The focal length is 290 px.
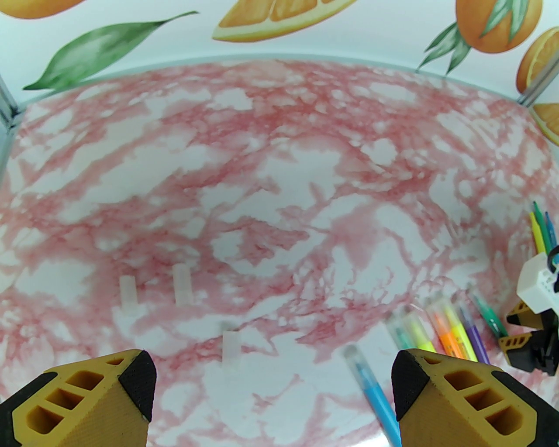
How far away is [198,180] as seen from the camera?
0.940 feet

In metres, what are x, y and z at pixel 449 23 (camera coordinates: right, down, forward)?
(0.308, -0.350, 0.337)

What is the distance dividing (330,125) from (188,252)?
0.713ft

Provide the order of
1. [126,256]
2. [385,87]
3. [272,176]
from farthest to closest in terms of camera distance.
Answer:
[385,87]
[272,176]
[126,256]

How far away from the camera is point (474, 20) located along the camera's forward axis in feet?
1.045

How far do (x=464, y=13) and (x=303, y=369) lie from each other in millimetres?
584

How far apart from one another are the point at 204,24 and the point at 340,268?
0.359 metres

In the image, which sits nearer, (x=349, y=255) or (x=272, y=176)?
(x=349, y=255)

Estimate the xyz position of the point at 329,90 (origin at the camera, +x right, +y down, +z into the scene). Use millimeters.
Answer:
(77, -180, 360)

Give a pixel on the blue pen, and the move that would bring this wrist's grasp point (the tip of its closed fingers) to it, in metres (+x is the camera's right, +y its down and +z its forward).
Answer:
(376,393), offset (0.099, 0.105, 0.129)

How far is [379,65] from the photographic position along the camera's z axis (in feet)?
1.397

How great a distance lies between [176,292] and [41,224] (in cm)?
18.1

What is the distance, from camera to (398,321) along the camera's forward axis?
0.847 ft

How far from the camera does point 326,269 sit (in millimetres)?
270

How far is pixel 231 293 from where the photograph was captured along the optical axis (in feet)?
0.823

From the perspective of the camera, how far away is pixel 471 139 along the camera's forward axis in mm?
376

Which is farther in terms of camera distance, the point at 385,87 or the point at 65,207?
the point at 385,87

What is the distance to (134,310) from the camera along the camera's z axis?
233mm
